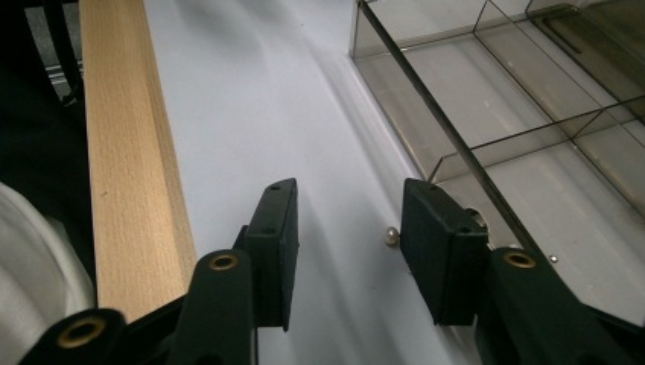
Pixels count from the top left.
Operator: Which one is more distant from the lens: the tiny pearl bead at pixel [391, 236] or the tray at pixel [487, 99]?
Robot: tray
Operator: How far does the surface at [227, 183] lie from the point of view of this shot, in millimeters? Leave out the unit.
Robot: 120
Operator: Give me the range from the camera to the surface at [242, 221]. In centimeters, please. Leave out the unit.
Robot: 11.3
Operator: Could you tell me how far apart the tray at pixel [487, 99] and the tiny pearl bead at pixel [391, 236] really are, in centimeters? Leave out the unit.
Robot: 8.3
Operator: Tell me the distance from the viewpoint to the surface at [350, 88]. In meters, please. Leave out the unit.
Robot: 0.147
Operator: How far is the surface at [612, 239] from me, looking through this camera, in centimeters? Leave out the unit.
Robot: 11.5
